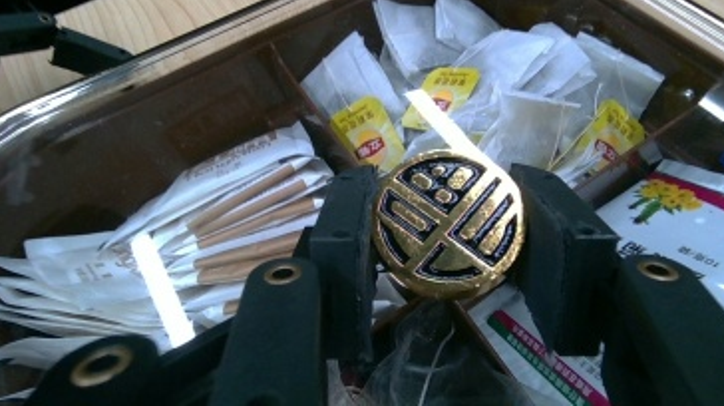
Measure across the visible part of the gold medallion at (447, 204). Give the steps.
Real size ≈ 3.0 cm
Edge pixels: (447, 152), (447, 297)
Apparent size = 297 − 152 = 145 px
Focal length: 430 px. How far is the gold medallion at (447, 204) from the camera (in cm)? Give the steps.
Distance from the camera = focal length × real size ÷ apparent size = 430 × 3.0 ÷ 145 = 8.9 cm
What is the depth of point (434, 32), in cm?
19.9
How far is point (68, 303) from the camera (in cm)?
13.9
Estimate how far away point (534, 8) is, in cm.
20.8
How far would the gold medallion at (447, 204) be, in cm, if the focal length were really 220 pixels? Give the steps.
Distance from the camera = focal length × real size ÷ apparent size = 220 × 3.0 ÷ 145 = 4.6 cm
